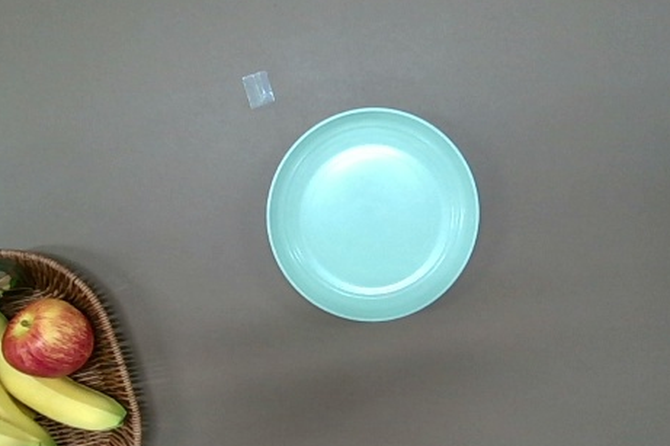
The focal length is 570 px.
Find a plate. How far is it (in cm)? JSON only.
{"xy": [371, 202], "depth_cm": 53.8}
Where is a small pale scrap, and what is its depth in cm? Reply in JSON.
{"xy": [257, 86], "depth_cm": 52.4}
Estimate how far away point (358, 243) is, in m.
0.544
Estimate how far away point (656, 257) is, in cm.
54.6
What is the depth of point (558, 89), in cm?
52.1
